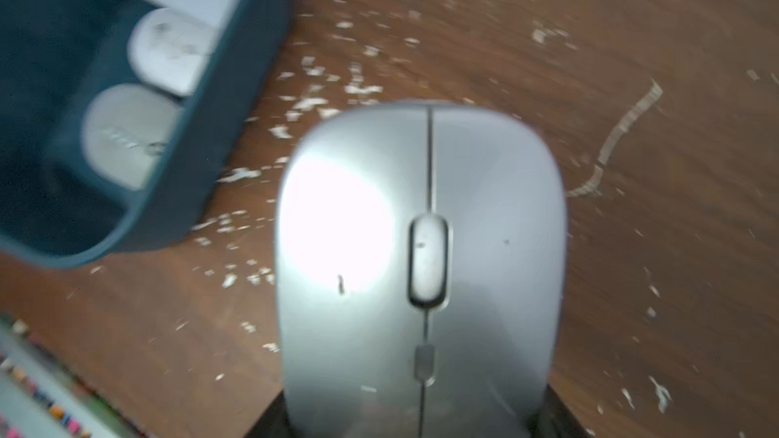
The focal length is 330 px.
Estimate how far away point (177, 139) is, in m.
0.18
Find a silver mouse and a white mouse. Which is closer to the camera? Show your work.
Silver mouse: pixel (422, 213), depth ~ 6.3 cm
White mouse: pixel (130, 119), depth ~ 21.1 cm
Depths: 6.3 < 21.1
Closer: silver mouse
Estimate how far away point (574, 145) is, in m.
0.23
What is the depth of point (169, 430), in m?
0.22
